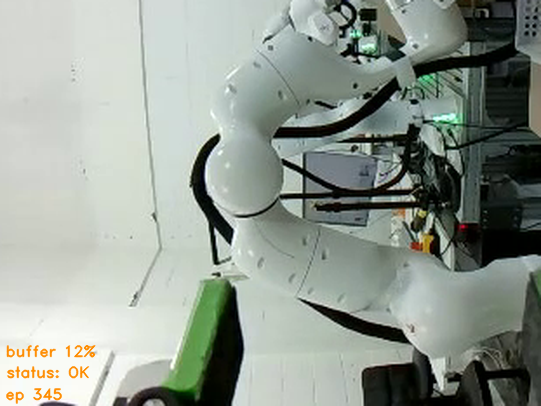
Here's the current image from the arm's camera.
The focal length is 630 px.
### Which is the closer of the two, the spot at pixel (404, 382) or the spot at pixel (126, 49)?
spot at pixel (404, 382)

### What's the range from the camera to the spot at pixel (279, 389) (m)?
3.33

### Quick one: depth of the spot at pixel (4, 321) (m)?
3.97

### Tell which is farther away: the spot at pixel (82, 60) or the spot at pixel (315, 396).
spot at pixel (82, 60)

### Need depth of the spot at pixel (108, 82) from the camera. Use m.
4.47

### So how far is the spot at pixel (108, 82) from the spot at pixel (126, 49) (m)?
0.28

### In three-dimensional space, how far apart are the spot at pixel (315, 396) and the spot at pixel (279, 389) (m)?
0.20

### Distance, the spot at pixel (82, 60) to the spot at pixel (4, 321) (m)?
1.91

